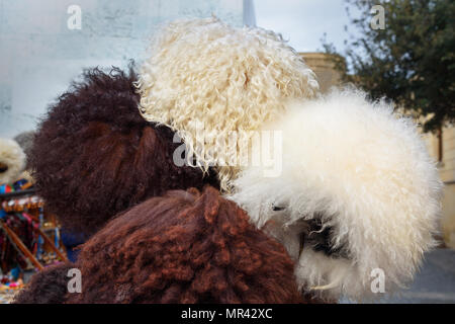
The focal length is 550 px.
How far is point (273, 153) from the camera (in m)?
0.865
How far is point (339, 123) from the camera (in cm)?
85.1
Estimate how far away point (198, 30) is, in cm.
96.5
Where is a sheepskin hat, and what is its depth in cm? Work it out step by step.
Position in the image: (185, 255)
Opposite edges: (80, 255), (290, 259)
Span in pixels = √((290 - 80)² + (259 - 255)²) = 210 px
Real span ≈ 29.1 cm
Distance from the camera = focal length × real span / span in pixels = 550 × 29.1 / 210 = 76.2 cm
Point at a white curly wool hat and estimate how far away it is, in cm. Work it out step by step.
Position in the image: (347, 195)
Opposite edges: (312, 100), (381, 295)
Span in pixels = √((381 - 312)² + (295 - 100)²) = 207 px
Real span ≈ 30.9 cm
Distance from the camera = focal length × real span / span in pixels = 550 × 30.9 / 207 = 82.1 cm
